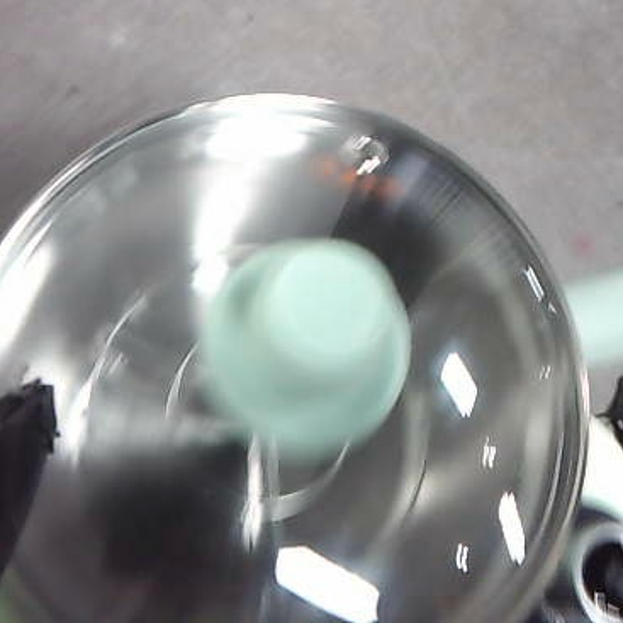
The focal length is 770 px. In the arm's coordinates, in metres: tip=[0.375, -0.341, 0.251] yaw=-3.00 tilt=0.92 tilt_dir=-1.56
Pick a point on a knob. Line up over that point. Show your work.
Knob: pixel (306, 343)
Going straight down, the gripper lands at: (278, 520)
Error right in the picture ≈ -0.003 m
Error up in the picture ≈ 0.021 m
Picture right, in the arm's axes = (cos(yaw), sin(yaw)) = (cos(-3.00), sin(-3.00)) = (-0.990, -0.141)
Picture up, in the arm's axes = (-sin(yaw), cos(yaw)) = (0.141, -0.990)
Move = error right × picture right + error up × picture up = -0.003 × (-0.990, -0.141) + 0.021 × (0.141, -0.990) = (0.006, -0.020) m
New position = tip + move = (0.375, -0.341) + (0.006, -0.020) = (0.381, -0.361) m
Distance to move = √(0.006² + (-0.020)²) = 0.021 m
Lined up to begin with (within 0.02 m)? 0.021 ≥ 0.02, so no
